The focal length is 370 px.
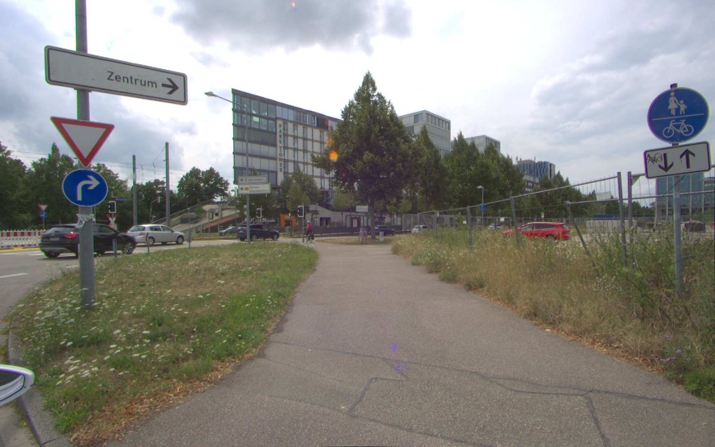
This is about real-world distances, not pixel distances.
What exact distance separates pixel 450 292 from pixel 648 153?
13.9 feet

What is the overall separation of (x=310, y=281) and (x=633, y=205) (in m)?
7.25

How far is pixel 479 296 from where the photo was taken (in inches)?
279

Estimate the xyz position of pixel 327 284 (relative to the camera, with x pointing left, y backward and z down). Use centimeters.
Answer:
(77, -921, 130)

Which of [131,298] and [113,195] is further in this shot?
[131,298]

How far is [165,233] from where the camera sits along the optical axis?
26.0 meters

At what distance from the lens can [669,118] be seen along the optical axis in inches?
167

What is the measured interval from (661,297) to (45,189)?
214ft

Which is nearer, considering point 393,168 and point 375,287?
point 375,287

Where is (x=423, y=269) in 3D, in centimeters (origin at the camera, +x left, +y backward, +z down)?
(-208, -1160, 121)

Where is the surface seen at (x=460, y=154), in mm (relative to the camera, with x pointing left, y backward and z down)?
(-13796, -49267, -9900)

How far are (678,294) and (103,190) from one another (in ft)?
26.3

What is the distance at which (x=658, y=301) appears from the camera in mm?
3854

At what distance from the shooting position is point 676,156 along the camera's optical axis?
411cm

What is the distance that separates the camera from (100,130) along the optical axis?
6087 mm

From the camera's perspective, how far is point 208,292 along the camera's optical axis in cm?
725

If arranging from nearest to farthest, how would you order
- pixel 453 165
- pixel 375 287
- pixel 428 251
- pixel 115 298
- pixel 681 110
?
pixel 681 110
pixel 115 298
pixel 375 287
pixel 428 251
pixel 453 165

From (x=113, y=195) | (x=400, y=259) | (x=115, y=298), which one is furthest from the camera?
(x=400, y=259)

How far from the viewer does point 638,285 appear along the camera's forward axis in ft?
12.7

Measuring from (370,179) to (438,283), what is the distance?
22.2 meters

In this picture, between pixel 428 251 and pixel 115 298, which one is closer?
pixel 115 298

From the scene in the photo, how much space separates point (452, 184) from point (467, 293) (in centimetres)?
3530

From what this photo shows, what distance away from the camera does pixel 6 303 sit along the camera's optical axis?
703 cm
